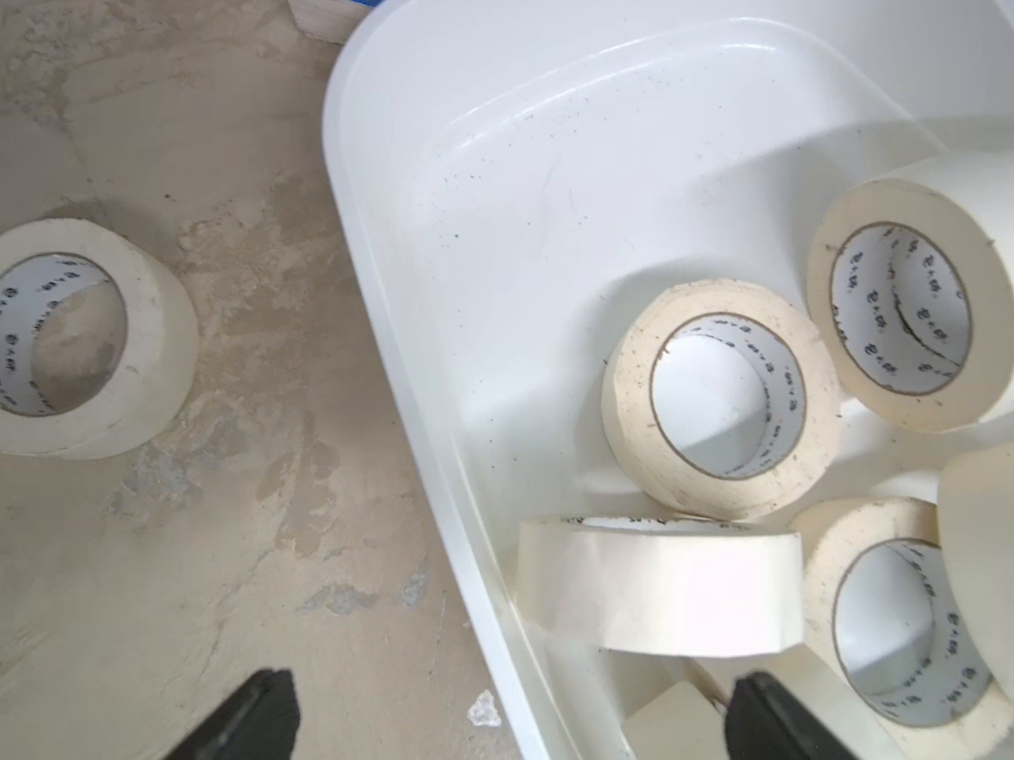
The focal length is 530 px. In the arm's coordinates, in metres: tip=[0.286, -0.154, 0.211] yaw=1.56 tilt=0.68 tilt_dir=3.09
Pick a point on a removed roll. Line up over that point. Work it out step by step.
Removed roll: pixel (632, 584)
Spot straight below the gripper: (512, 598)
Error right in the picture ~ 0.040 m
Error up in the picture ~ 0.009 m
Picture right, in the arm's axes = (cos(yaw), sin(yaw)) = (cos(1.56), sin(1.56)) = (0.011, 1.000)
Picture up, in the arm's axes = (-sin(yaw), cos(yaw)) = (-1.000, 0.011)
Move = error right * picture right + error up * picture up = 0.040 * (0.011, 1.000) + 0.009 * (-1.000, 0.011) = (-0.009, 0.040) m
New position = tip + move = (0.286, -0.154) + (-0.009, 0.040) = (0.277, -0.114) m
Distance to move = sqrt((-0.009)**2 + 0.040**2) = 0.041 m
Already lined up (within 0.02 m)? 0.041 >= 0.02, so no
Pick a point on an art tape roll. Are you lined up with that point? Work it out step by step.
Art tape roll: pixel (46, 261)
Spot straight below the gripper: (512, 598)
Error right in the picture ~ -0.242 m
Error up in the picture ~ 0.155 m
Picture right, in the arm's axes = (cos(yaw), sin(yaw)) = (cos(1.56), sin(1.56)) = (0.011, 1.000)
Picture up, in the arm's axes = (-sin(yaw), cos(yaw)) = (-1.000, 0.011)
Move = error right * picture right + error up * picture up = -0.242 * (0.011, 1.000) + 0.155 * (-1.000, 0.011) = (-0.158, -0.240) m
New position = tip + move = (0.286, -0.154) + (-0.158, -0.240) = (0.128, -0.394) m
Distance to move = sqrt((-0.158)**2 + (-0.240)**2) = 0.287 m
Lined up (within 0.02 m)? 0.287 >= 0.02, so no
